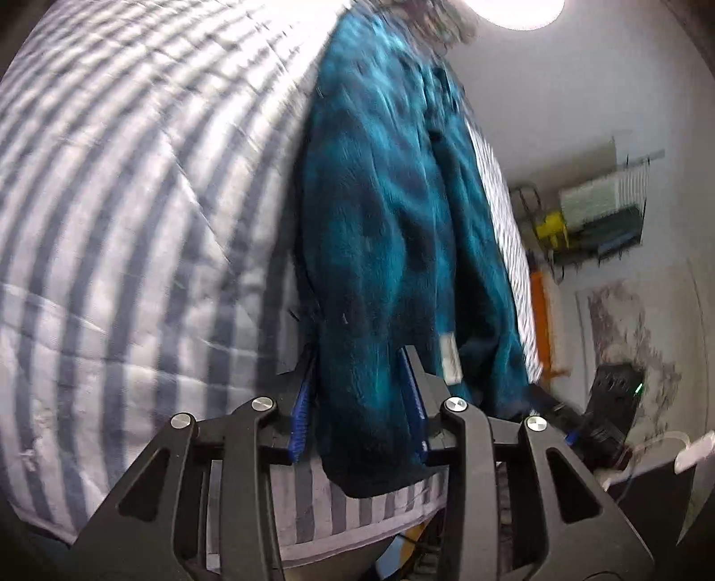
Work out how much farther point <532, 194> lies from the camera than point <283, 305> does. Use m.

Depth difference is 1.66 metres.

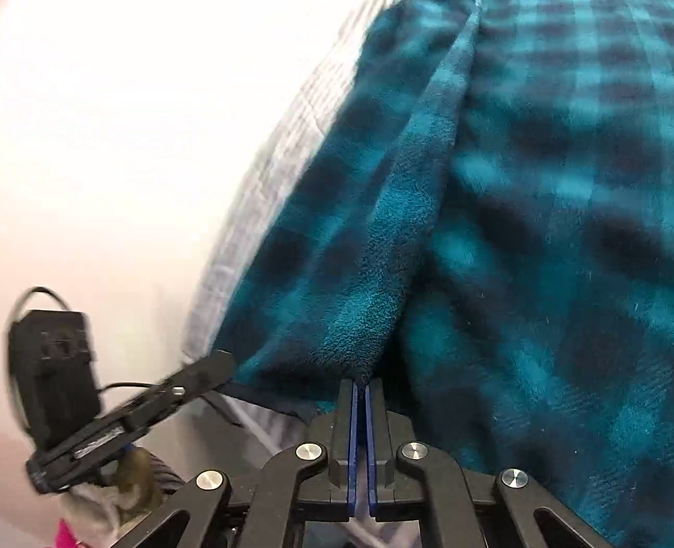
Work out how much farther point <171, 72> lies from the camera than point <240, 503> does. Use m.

Depth difference is 0.30 metres.

